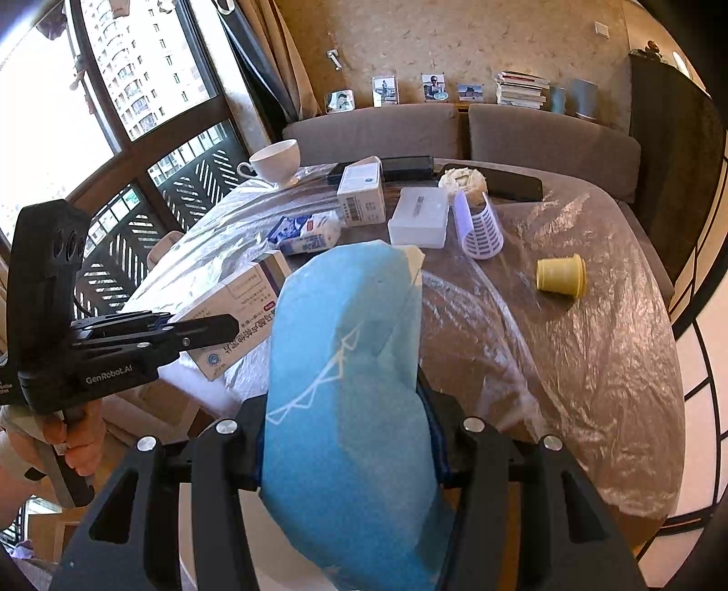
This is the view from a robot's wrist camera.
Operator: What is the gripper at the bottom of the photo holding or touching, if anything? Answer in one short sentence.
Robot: It is holding a light blue, soft-looking object with a white zigzag line on it.
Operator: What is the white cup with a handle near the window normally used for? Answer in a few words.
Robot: Drinking hot drinks
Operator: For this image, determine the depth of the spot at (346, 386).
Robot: 70 millimetres
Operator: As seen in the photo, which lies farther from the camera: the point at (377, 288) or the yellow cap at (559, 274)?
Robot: the yellow cap at (559, 274)
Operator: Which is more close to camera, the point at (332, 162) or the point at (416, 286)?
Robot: the point at (416, 286)
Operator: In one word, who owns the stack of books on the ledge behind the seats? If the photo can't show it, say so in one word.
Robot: Unknown
